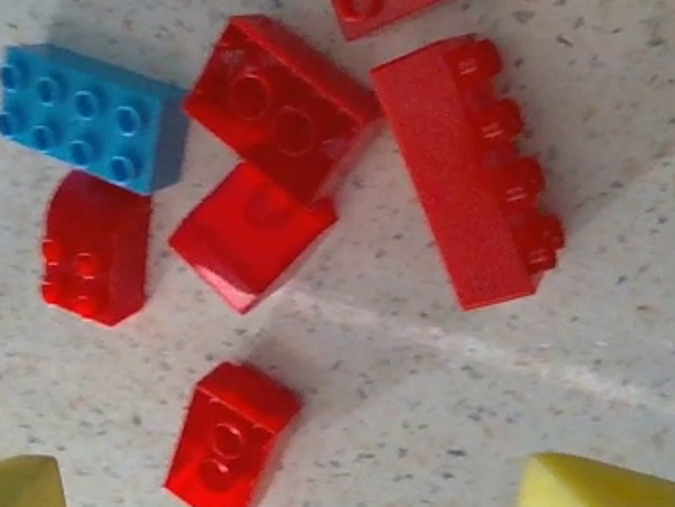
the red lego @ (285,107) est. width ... 4.8cm
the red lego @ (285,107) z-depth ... 20.5cm
